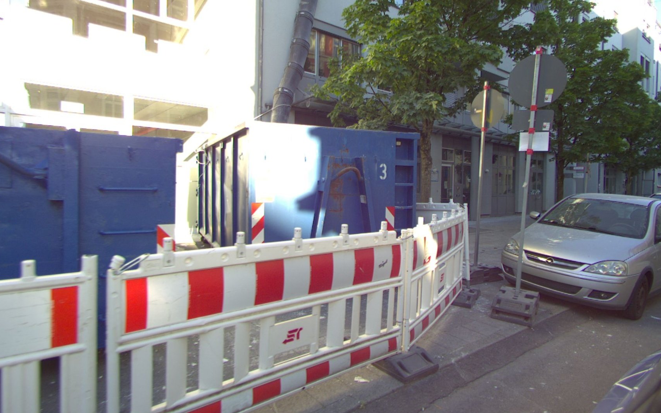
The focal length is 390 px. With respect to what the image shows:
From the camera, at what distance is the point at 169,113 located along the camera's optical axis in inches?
474

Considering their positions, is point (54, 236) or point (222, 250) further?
point (222, 250)

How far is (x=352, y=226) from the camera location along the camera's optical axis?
4952 millimetres

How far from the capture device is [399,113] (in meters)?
7.77

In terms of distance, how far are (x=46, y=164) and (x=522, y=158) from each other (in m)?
21.2

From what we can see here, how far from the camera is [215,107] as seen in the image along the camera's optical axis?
34.8ft

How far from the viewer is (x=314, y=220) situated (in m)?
4.73

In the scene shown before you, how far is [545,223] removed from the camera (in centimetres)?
584

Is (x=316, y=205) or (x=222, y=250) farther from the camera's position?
(x=222, y=250)

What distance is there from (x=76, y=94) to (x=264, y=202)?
7.87 metres

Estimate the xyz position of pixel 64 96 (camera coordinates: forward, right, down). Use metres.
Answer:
(9.72, -6.91, -2.75)

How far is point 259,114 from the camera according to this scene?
10159 millimetres

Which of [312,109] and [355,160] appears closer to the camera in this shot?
[355,160]

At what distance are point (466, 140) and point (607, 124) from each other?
5853 millimetres

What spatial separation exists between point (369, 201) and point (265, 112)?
6.50m

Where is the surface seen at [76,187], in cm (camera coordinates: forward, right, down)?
(270, -182, -13)

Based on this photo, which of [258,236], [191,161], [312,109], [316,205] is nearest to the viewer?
[258,236]

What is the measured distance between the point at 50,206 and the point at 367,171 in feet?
10.7

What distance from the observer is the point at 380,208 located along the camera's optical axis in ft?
16.8

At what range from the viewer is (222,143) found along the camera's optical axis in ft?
19.8

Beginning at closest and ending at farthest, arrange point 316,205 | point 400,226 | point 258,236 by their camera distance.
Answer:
point 258,236 → point 316,205 → point 400,226

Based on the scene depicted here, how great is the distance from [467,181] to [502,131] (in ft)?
10.6

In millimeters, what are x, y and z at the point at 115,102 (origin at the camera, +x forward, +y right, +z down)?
(10529, -6026, -2792)
